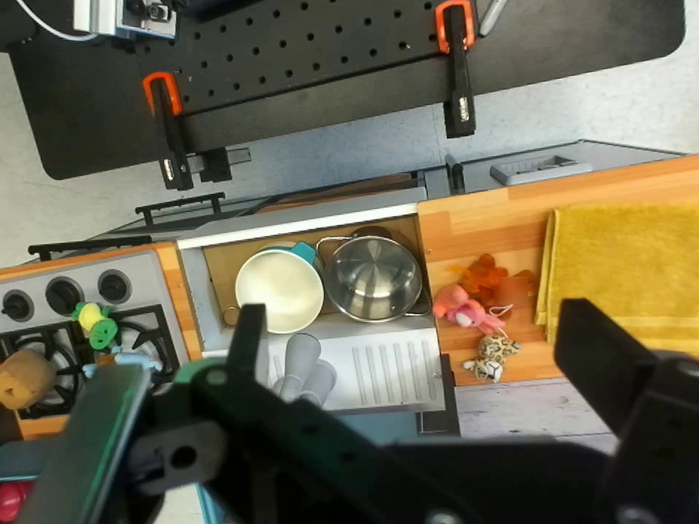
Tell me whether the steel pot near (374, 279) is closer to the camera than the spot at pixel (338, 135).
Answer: Yes
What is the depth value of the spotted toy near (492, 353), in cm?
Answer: Approximately 64.9 cm
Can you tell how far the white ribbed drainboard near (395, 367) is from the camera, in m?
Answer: Approximately 0.715 m
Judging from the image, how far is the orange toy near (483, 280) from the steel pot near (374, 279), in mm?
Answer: Approximately 162 mm
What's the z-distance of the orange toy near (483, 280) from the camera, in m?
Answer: Approximately 0.640 m
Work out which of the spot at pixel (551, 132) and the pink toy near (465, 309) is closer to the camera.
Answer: The pink toy near (465, 309)
